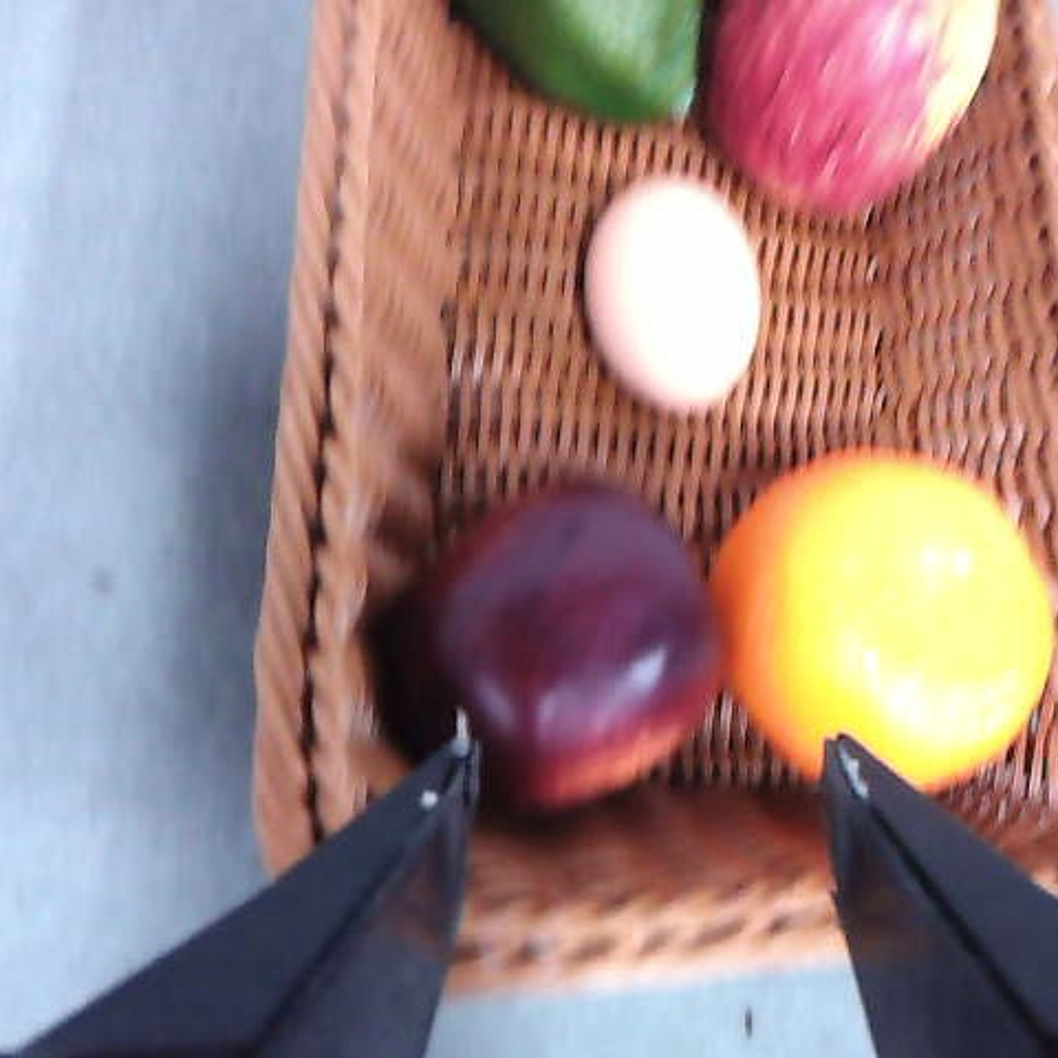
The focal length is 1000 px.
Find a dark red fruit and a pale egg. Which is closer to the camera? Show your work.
Dark red fruit: at (569, 640), depth ~ 18.2 cm
Pale egg: at (675, 294), depth ~ 23.9 cm
Compare the depths: 18.2 < 23.9
Answer: dark red fruit
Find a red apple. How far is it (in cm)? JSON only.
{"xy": [843, 91], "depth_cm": 24.8}
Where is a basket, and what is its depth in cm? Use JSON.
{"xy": [327, 554], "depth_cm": 17.9}
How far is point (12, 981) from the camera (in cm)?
19.8
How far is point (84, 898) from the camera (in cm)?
20.6
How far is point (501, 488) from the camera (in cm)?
25.2
